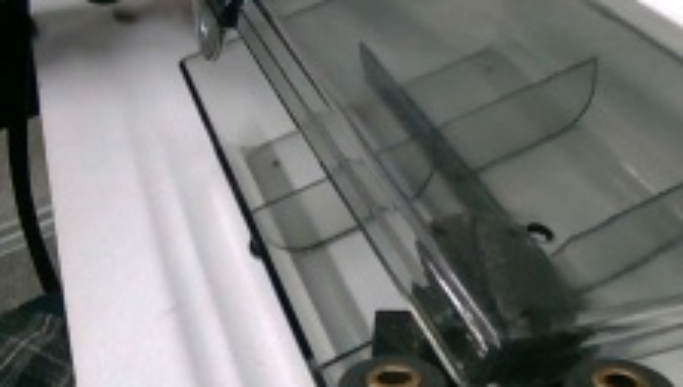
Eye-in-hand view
- nearer to lens (the spot at pixel (196,385) / the spot at pixel (80,193)): the spot at pixel (196,385)
- nearer the camera, the spot at pixel (181,303) or the spot at pixel (611,385): the spot at pixel (611,385)
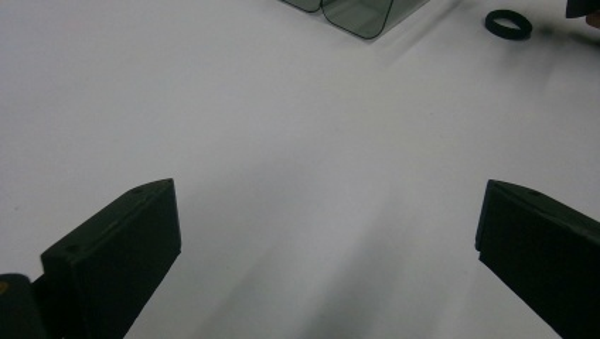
- nearer to lens (the spot at pixel (590,197) / the spot at pixel (272,317)): the spot at pixel (272,317)
- nearer the camera, the spot at pixel (302,321) or the spot at pixel (259,216): the spot at pixel (302,321)
